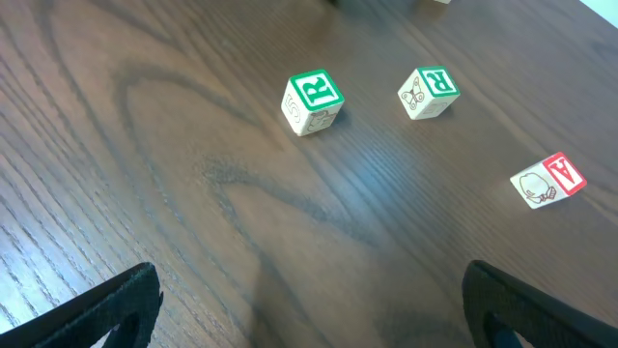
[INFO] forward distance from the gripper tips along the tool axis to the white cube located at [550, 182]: 13.6 centimetres
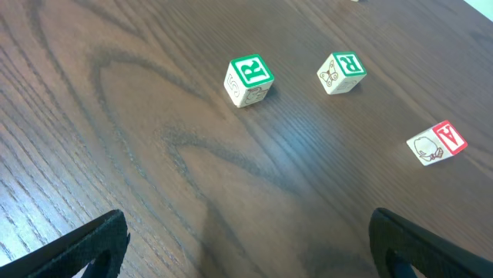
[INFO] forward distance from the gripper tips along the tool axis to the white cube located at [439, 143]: 13.7 centimetres
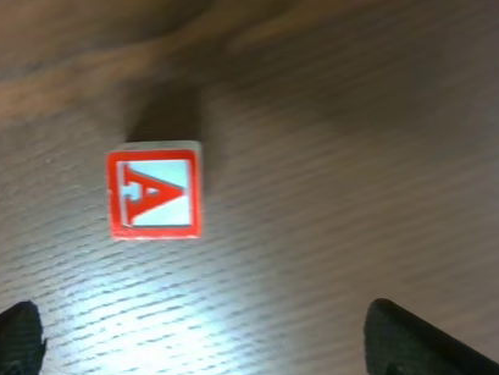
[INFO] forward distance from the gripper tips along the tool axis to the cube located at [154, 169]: 4.5 centimetres
